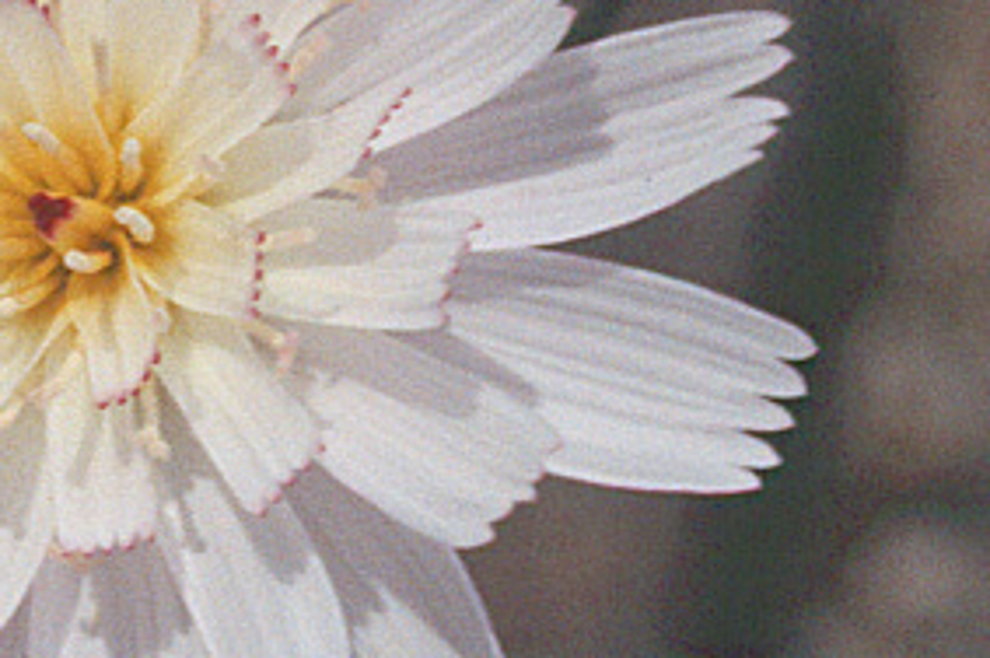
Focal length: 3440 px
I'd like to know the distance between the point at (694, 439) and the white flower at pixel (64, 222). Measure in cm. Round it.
2 cm
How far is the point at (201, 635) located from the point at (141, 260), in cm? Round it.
1 cm
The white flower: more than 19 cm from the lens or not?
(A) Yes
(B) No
B
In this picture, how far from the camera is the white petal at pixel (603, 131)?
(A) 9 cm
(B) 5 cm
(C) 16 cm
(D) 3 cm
A
